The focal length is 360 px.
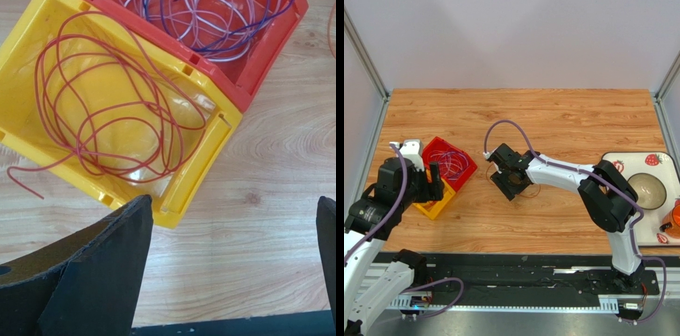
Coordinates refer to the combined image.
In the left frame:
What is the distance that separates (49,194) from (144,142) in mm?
99

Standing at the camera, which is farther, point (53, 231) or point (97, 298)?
point (53, 231)

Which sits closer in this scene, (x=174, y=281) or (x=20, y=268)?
(x=20, y=268)

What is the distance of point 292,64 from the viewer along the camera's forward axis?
1.132 ft

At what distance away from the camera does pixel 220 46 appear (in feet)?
1.115

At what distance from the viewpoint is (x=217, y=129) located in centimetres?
30.9

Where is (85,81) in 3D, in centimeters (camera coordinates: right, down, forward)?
(-7.5, -8.1, 35.5)

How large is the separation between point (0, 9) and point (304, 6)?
281 mm

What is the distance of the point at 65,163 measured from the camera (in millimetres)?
280

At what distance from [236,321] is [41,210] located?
0.213 m

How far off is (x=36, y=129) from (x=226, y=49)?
0.185 m

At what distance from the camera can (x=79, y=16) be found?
0.284 m

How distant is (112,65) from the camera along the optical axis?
1.160 feet

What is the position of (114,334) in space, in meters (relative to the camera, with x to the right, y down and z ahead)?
(-0.015, 0.048, 0.109)

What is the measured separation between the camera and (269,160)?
13.63 inches

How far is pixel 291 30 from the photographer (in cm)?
31.4

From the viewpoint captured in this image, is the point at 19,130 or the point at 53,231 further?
the point at 53,231
